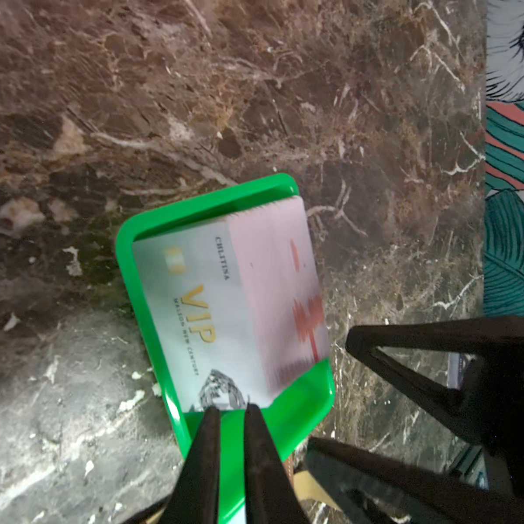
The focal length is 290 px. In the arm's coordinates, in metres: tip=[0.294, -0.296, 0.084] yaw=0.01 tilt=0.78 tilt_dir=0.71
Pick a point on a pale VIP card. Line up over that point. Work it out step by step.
Pale VIP card: at (230, 282)
Where the gripper would land: (179, 387)
Gap right in the image ≈ 0.021 m
Gap up in the image ≈ 0.039 m
Image right, in the arm's axes = (cos(yaw), sin(yaw)) = (cos(0.01), sin(0.01)) = (1.000, 0.010)
Image up, in the arm's axes = (-sin(yaw), cos(yaw)) = (-0.010, 1.000)
Move = gap right * image right + gap up * image up = 0.021 * (1.000, 0.010) + 0.039 * (-0.010, 1.000) = (0.021, 0.039) m
Target = tip + move = (0.294, -0.296) + (0.021, 0.039) = (0.315, -0.257) m
Length of the move = sqrt(0.021^2 + 0.039^2) = 0.044 m
Lined up to begin with (within 0.02 m)? 0.044 >= 0.02, so no
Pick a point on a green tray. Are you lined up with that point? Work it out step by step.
Green tray: at (300, 408)
Where the gripper would land: (179, 387)
Gap right in the image ≈ 0.080 m
Gap up in the image ≈ -0.034 m
Image right, in the arm's axes = (cos(yaw), sin(yaw)) = (cos(0.01), sin(0.01)) = (1.000, 0.010)
Image up, in the arm's axes = (-sin(yaw), cos(yaw)) = (-0.010, 1.000)
Move = gap right * image right + gap up * image up = 0.080 * (1.000, 0.010) + (-0.034) * (-0.010, 1.000) = (0.080, -0.033) m
Target = tip + move = (0.294, -0.296) + (0.080, -0.033) = (0.374, -0.329) m
Length of the move = sqrt(0.080^2 + (-0.033)^2) = 0.087 m
Lined up (within 0.02 m)? 0.087 >= 0.02, so no
